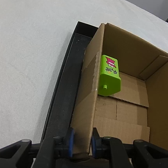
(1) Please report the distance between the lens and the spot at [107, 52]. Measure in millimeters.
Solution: about 247 millimeters
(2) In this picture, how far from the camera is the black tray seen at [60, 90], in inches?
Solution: about 9 inches
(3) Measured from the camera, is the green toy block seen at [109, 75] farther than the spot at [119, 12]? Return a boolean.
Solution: false
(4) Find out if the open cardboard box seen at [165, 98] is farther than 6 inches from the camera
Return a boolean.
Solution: true
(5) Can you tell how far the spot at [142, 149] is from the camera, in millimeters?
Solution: about 77 millimeters
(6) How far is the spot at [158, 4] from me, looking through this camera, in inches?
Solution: about 48 inches
